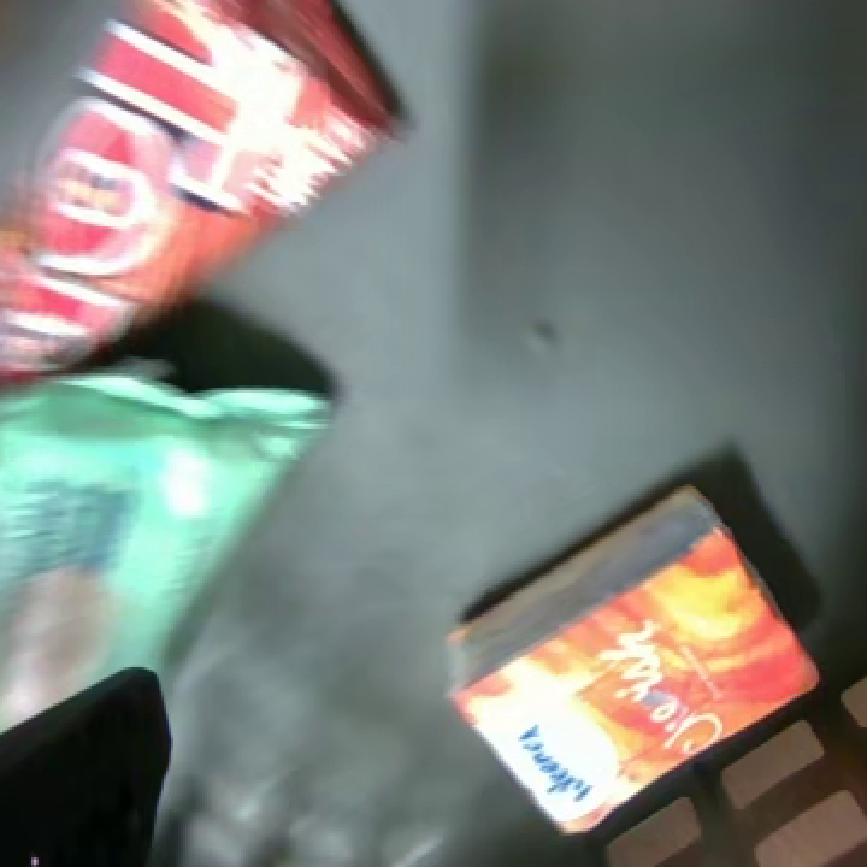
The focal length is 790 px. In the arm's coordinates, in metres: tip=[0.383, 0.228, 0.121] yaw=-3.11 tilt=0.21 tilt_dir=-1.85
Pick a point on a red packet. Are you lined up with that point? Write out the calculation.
Red packet: pixel (603, 694)
Spot straight below the gripper: (498, 467)
Gap right in the picture ≈ 0.024 m
Gap up in the picture ≈ -0.048 m
Picture right, in the arm's axes = (cos(yaw), sin(yaw)) = (cos(-3.11), sin(-3.11)) = (-1.000, -0.032)
Picture up, in the arm's axes = (-sin(yaw), cos(yaw)) = (0.032, -1.000)
Move = gap right × picture right + gap up × picture up = 0.024 × (-1.000, -0.032) + (-0.048) × (0.032, -1.000) = (-0.026, 0.047) m
Target = tip + move = (0.383, 0.228) + (-0.026, 0.047) = (0.357, 0.275) m
Distance to move = √((-0.026)² + 0.047²) = 0.054 m
Lined up (within 0.02 m)? 0.054 ≥ 0.02, so no
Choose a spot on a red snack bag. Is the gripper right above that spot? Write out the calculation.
Red snack bag: pixel (239, 104)
Spot straight below the gripper: (498, 467)
Gap right in the picture ≈ -0.052 m
Gap up in the picture ≈ 0.081 m
Picture right, in the arm's axes = (cos(yaw), sin(yaw)) = (cos(-3.11), sin(-3.11)) = (-1.000, -0.032)
Picture up, in the arm's axes = (-sin(yaw), cos(yaw)) = (0.032, -1.000)
Move = gap right × picture right + gap up × picture up = -0.052 × (-1.000, -0.032) + 0.081 × (0.032, -1.000) = (0.055, -0.079) m
Target = tip + move = (0.383, 0.228) + (0.055, -0.079) = (0.438, 0.149) m
Distance to move = √(0.055² + (-0.079)²) = 0.096 m
Lined up (within 0.02 m)? 0.096 ≥ 0.02, so no
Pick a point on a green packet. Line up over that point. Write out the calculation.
Green packet: pixel (121, 473)
Spot straight below the gripper: (498, 467)
Gap right in the picture ≈ -0.077 m
Gap up in the picture ≈ 0.008 m
Picture right, in the arm's axes = (cos(yaw), sin(yaw)) = (cos(-3.11), sin(-3.11)) = (-1.000, -0.032)
Picture up, in the arm's axes = (-sin(yaw), cos(yaw)) = (0.032, -1.000)
Move = gap right × picture right + gap up × picture up = -0.077 × (-1.000, -0.032) + 0.008 × (0.032, -1.000) = (0.077, -0.006) m
Target = tip + move = (0.383, 0.228) + (0.077, -0.006) = (0.460, 0.222) m
Distance to move = √(0.077² + (-0.006)²) = 0.077 m
Lined up to begin with (within 0.02 m)? 0.077 ≥ 0.02, so no
